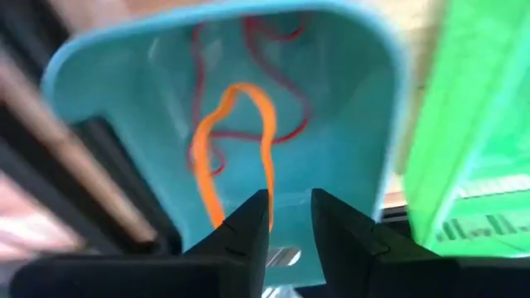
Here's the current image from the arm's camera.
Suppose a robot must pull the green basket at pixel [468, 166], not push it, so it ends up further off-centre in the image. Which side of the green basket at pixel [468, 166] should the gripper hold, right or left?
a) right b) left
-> a
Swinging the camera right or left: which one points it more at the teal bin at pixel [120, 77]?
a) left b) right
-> a
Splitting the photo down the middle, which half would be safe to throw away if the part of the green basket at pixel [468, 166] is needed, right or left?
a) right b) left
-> b
